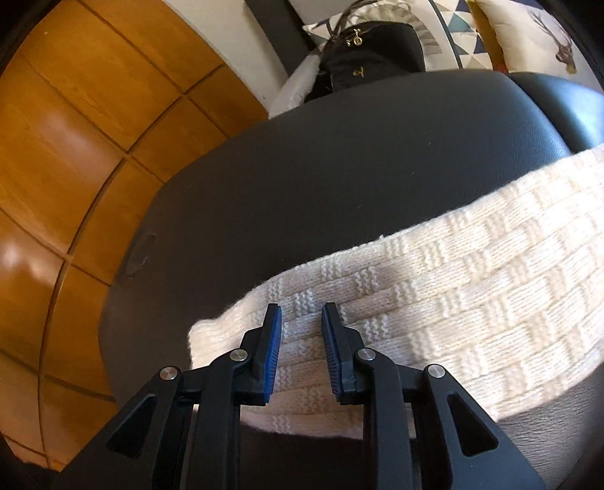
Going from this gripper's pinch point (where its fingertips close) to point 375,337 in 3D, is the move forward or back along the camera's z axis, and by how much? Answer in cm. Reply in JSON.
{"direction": "back", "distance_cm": 2.0}

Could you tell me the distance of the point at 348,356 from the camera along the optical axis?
7.7cm

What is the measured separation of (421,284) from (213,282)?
6.83 inches

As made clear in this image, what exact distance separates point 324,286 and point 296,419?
0.083 meters

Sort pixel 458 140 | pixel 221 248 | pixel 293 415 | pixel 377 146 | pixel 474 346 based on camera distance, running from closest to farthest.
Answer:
pixel 474 346 → pixel 293 415 → pixel 458 140 → pixel 377 146 → pixel 221 248

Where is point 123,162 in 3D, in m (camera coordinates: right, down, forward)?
(-0.577, -0.298, 0.564)

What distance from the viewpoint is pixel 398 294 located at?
0.114 meters

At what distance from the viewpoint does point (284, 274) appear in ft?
0.512

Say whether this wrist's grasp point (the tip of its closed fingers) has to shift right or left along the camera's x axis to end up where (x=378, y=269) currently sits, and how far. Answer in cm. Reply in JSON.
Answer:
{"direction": "right", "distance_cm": 4.6}

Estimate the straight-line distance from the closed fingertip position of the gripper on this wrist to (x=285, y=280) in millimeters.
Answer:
29

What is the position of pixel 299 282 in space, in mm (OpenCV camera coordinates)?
(1, 19, 147)

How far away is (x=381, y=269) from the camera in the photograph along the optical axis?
0.412ft

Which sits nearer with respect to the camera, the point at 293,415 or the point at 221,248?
the point at 293,415

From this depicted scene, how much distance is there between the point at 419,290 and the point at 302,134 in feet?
0.732

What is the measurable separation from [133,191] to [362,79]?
76.0 centimetres

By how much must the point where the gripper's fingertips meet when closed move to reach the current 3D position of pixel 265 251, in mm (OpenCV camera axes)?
(-26, -36, 57)

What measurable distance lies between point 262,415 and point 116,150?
83.4 cm

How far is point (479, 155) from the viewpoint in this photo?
0.392ft

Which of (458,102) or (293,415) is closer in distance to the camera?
(293,415)

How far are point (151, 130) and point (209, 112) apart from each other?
0.309m

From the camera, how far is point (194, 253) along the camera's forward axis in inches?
9.84

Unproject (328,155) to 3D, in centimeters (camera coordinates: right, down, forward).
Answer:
(2.9, -9.2, 20.5)

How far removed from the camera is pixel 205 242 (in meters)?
0.248

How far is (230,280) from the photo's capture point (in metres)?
0.195

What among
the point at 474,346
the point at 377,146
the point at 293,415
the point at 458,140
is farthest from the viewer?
the point at 377,146

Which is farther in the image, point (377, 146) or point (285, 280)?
point (377, 146)

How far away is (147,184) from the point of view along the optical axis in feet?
2.143
